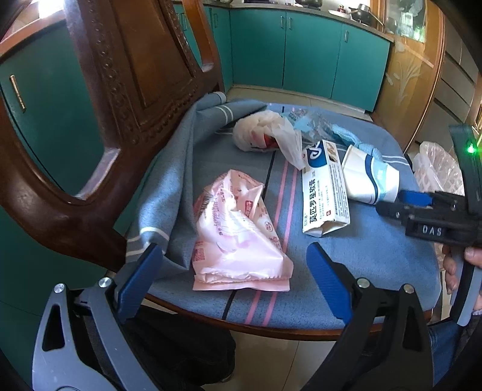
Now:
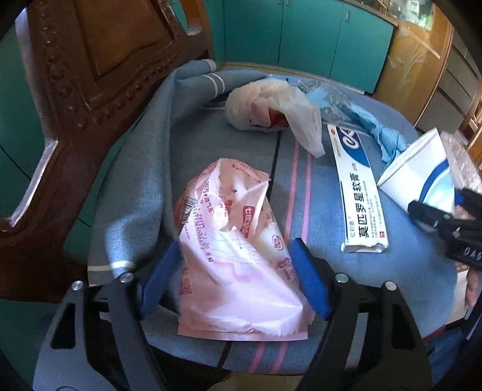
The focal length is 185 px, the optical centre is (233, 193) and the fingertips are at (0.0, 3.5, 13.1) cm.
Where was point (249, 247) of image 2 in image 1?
[249, 220]
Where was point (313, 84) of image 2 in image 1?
[301, 112]
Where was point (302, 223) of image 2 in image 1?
[287, 216]
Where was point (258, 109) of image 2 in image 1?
[257, 135]
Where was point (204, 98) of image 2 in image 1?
[217, 125]
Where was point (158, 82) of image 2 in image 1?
[183, 112]
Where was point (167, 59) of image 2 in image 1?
[188, 94]
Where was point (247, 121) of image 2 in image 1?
[249, 144]
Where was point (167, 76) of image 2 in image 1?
[189, 108]
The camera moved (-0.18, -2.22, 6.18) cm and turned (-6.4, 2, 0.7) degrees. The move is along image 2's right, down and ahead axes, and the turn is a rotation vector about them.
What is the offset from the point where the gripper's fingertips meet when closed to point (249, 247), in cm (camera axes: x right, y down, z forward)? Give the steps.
Same point in image 1: (249, 220)
Lens distortion: small
With the camera's turn undone = (249, 220) rotated by (6.4, -2, -0.7) degrees = (243, 199)
Shift in y = 199 - 247 = -48 px
Pixels from centre = 199 - 193 = 6 px
Depth = (focal length * move down - pixels from centre * move ahead) / shift = (185 * (-2.22) - 6 * 6.18) / (-48) = (-410.7 - 37.08) / (-48) = -447.78 / (-48) = 9.3 cm
Right of the camera = (x - centre x) * depth / focal length = (249 - 233) * 9.3 / 185 = 0.8 cm
Down from the camera = (y - centre y) * depth / focal length = (247 - 193) * 9.3 / 185 = 2.7 cm
From the fingertips = (right, down, depth) - fingertips = (0.8, 2.7, 9.3) - (0.0, 3.5, 13.1) = (0.8, -0.8, -3.8) cm
If I closed now, would that point be between the fingertips? maybe
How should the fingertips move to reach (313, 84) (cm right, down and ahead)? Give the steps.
Same point in image 1: (301, 112)
Lens distortion: too large to triangulate
Depth by eye: about 18.6 cm
Right of the camera: about 10.1 cm
Down from the camera: about -13.7 cm
From the fingertips = (right, down, depth) - fingertips = (10.1, -13.7, 18.6) - (0.0, 3.5, 13.1) = (10.1, -17.2, 5.5) cm
If I closed now, would that point be between the fingertips? no
